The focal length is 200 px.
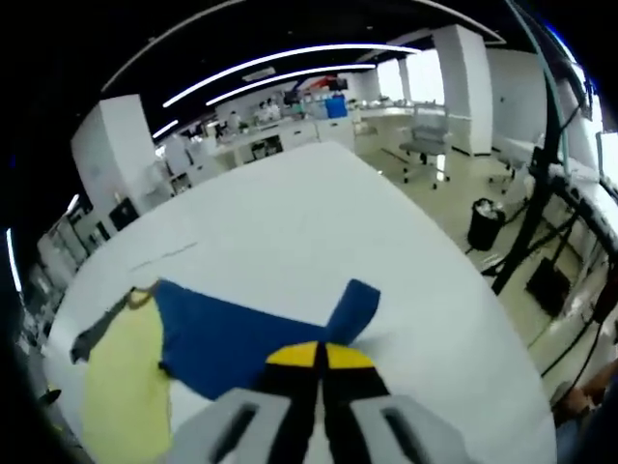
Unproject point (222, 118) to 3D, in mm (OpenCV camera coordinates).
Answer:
(-2552, -3483, 4200)

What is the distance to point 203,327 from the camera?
0.737ft

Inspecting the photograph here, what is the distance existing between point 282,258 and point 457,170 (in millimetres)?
2718

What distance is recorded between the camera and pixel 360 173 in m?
0.483

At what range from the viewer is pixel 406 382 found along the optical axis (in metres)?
0.139

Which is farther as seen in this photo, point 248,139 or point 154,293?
point 248,139

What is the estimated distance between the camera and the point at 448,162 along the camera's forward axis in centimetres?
221.4

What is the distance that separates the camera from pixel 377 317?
0.656ft

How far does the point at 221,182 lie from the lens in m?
0.747

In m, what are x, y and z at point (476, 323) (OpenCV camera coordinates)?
(0.169, 0.080, 0.156)

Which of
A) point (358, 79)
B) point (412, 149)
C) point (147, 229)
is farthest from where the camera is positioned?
point (358, 79)

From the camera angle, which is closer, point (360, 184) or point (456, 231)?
point (360, 184)

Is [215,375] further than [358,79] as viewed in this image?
No

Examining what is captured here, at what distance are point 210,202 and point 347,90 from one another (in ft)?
17.202

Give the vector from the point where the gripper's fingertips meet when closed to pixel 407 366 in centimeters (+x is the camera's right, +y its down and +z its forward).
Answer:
(7.1, 5.3, 2.2)

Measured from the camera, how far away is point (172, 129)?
12.622ft

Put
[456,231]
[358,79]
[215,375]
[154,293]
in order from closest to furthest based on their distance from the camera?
1. [215,375]
2. [154,293]
3. [456,231]
4. [358,79]

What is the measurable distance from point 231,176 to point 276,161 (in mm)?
207

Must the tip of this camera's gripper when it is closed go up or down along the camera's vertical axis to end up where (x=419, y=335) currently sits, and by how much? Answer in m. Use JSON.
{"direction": "down", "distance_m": 0.032}

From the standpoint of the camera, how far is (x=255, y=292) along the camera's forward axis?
0.863 ft

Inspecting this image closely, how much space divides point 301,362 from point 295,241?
9.92 inches

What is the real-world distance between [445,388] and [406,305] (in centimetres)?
10.2

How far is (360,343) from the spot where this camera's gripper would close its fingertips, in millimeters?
73

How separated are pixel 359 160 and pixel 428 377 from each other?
1.877 feet

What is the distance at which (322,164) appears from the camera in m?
0.595

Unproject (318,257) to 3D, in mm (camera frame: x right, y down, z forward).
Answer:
(1, 14, 288)

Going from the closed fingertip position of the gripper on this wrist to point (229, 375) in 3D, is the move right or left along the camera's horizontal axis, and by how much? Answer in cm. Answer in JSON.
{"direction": "left", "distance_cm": 10.5}
